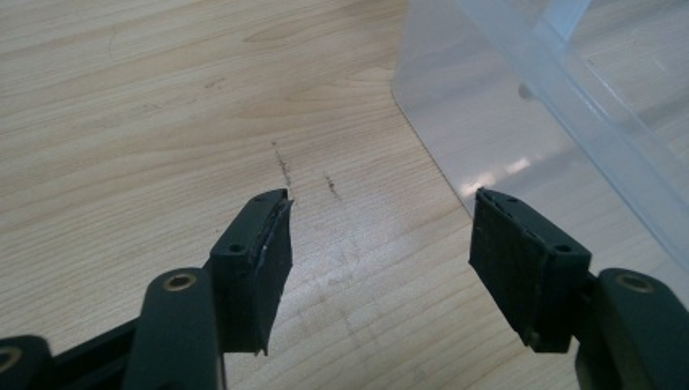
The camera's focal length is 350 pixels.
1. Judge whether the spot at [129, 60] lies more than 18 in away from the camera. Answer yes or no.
No.
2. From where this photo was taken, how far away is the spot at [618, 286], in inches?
The spot at [618, 286] sits about 2.5 in away.
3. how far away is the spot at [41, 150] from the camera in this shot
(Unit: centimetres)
I'd estimate 19.5 cm.
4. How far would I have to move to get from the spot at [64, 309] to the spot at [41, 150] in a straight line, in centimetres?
Somewhere around 9.3 cm.
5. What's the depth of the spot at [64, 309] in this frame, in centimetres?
Close to 16.4 cm.
